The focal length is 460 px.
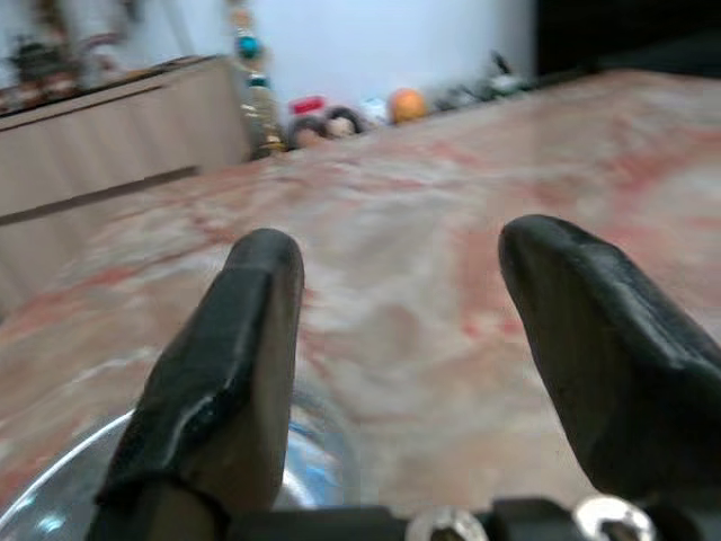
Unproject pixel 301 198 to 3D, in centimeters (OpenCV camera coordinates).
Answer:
(-7.1, -8.2, 56.4)

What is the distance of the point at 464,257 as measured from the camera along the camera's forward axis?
35.1 cm

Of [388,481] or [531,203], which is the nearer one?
[388,481]

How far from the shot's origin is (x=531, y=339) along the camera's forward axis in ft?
0.297

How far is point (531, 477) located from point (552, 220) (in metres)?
0.139

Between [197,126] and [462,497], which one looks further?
[197,126]

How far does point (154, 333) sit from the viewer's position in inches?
14.26

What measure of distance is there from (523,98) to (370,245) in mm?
559

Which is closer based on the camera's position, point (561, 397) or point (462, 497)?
point (561, 397)

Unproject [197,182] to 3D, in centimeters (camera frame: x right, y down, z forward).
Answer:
(-26.2, -13.5, 74.2)

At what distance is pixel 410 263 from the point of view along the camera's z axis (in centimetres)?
36.3

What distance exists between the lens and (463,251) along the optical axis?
360mm

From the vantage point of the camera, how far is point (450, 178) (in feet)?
1.667

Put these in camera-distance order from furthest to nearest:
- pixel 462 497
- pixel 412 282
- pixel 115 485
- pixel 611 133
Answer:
pixel 611 133, pixel 412 282, pixel 462 497, pixel 115 485

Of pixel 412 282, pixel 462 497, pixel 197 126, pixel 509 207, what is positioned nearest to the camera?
pixel 462 497

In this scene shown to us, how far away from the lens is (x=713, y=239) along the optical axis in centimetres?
30.1

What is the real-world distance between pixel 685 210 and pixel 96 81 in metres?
1.189

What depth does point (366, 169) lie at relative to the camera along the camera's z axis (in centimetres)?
60.4

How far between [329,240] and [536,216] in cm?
34.5

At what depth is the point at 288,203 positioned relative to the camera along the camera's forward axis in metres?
0.558

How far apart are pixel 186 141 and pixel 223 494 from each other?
89.8 centimetres

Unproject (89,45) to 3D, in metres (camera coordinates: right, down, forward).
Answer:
(-0.619, -0.505, 1.046)

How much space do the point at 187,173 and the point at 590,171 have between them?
28.64 inches
